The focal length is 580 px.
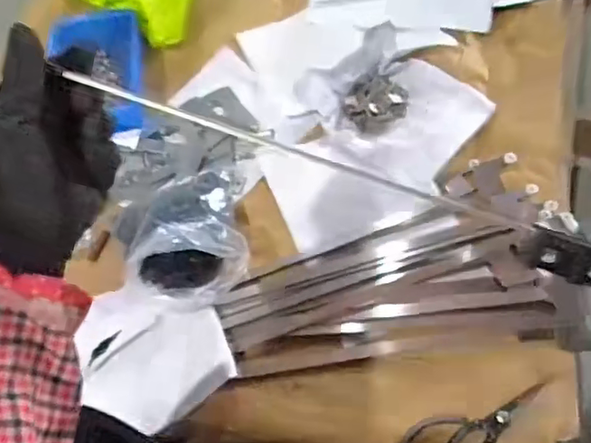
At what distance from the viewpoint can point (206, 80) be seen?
89.6cm

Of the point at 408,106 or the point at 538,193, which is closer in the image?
the point at 538,193

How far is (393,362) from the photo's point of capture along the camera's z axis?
2.256 feet

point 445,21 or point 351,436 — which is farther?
point 445,21

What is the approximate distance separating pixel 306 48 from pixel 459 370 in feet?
1.782

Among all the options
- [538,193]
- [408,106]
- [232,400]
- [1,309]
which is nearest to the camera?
[1,309]

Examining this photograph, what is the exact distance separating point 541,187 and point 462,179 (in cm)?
10.1

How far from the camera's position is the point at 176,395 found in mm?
683

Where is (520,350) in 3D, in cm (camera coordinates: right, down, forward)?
(26.0, 14.8, 67.0)

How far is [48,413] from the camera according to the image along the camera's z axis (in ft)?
0.971

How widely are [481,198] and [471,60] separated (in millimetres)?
226

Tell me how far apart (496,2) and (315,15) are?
0.285 metres

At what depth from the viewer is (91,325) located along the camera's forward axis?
2.269ft

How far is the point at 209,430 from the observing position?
2.154ft

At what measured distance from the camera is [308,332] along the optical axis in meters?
0.714

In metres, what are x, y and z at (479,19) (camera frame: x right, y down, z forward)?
(0.288, -0.316, 0.911)

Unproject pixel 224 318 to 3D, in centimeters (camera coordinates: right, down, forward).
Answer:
(-8.7, 11.9, 71.2)

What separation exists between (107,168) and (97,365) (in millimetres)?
398

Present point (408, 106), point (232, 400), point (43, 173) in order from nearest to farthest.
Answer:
1. point (43, 173)
2. point (232, 400)
3. point (408, 106)

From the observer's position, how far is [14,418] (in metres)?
0.271

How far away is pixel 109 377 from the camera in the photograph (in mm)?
682

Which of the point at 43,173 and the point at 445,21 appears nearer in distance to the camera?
the point at 43,173

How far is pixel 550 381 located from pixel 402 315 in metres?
0.179
